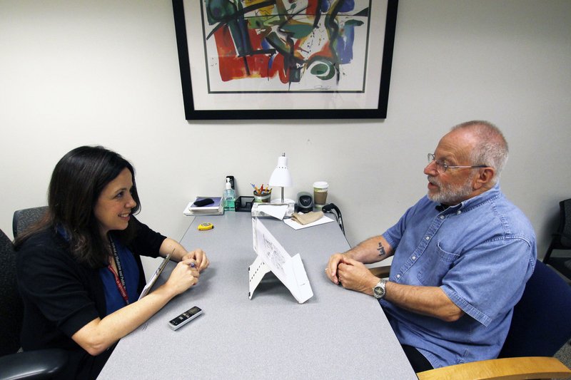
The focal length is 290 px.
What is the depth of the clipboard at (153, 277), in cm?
103.5
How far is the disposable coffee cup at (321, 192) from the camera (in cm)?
188.4
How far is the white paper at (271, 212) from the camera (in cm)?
175.4
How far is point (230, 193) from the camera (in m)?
1.880
